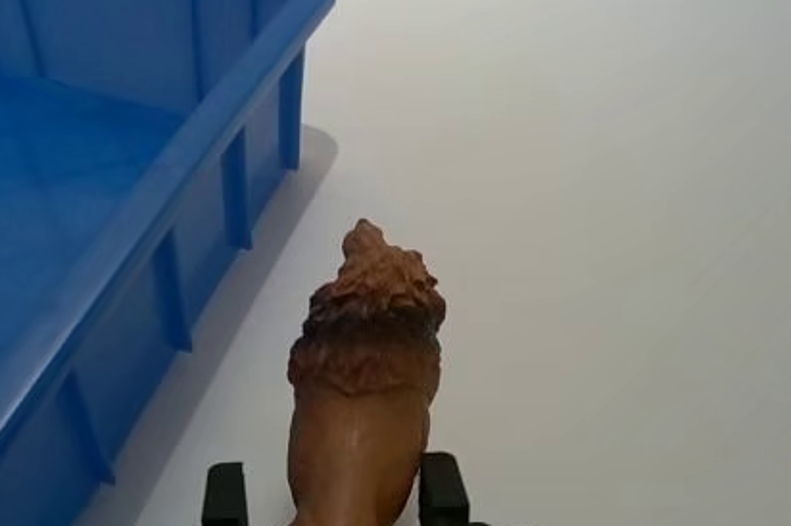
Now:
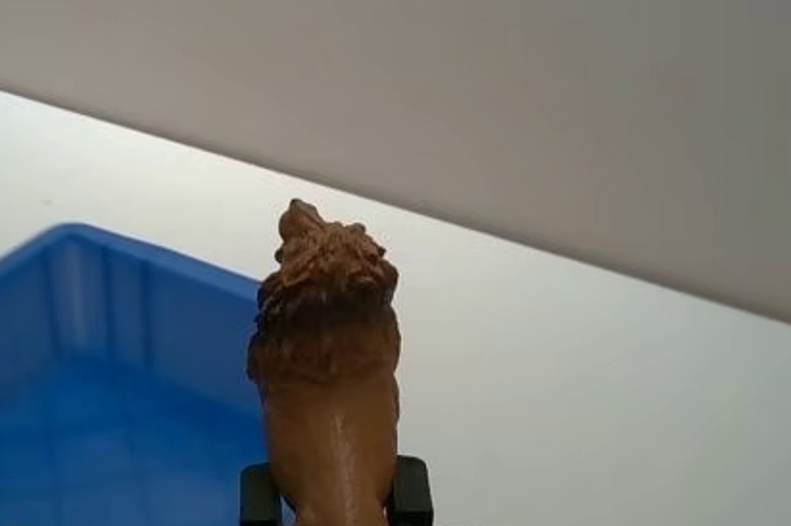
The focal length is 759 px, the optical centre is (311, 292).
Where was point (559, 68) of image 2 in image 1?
out of view
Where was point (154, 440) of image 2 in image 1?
[54, 147]
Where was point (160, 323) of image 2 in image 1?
[41, 5]
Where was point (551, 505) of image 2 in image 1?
[531, 180]
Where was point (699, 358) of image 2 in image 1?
[692, 24]
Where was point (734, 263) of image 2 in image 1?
out of view
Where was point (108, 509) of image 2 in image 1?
[2, 221]
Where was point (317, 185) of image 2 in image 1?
out of view
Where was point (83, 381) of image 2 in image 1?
out of view
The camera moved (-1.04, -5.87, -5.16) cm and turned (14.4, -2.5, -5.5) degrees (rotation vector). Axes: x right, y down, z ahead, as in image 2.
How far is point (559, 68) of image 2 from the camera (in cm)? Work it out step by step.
Match in image 1: out of view, so can't triangulate
Estimated depth ≈ 48.3 cm
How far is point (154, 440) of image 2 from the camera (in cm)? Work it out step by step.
Match in image 1: (54, 147)
Lens distortion: small
Without the rotation = (54, 147) rotated by (-14.4, 2.5, 5.5) degrees = (101, 318)
Disparity in y = 318 − 440 = -122 px
Pixels from centre = 318 − 292 = 26 px
Depth = (focal length × move down − pixels from centre × move ahead) / disparity = (759 × (-5.87) − 26 × (-5.16)) / (-122) = (-4455.33 − (-134.16)) / (-122) = -4321.17 / (-122) = 35.4 cm
